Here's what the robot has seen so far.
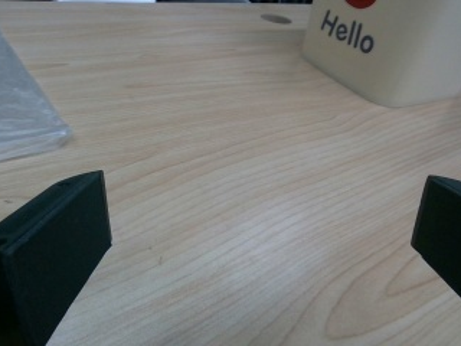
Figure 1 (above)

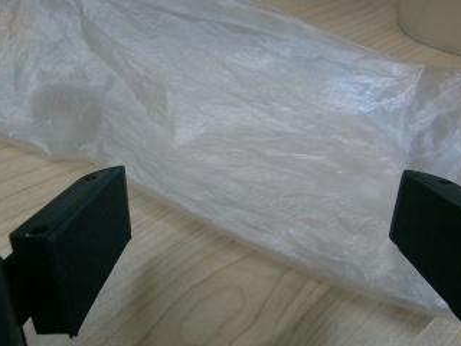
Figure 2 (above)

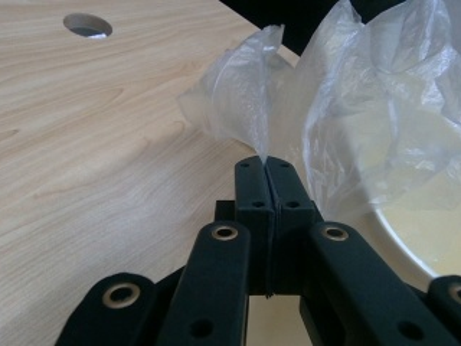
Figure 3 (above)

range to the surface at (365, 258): 6.5 cm
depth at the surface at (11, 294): 16.6 cm
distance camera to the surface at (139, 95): 30.0 cm
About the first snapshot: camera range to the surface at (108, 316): 12.0 cm
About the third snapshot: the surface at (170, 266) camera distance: 20.5 cm
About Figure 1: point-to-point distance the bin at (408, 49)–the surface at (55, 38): 33.2 cm
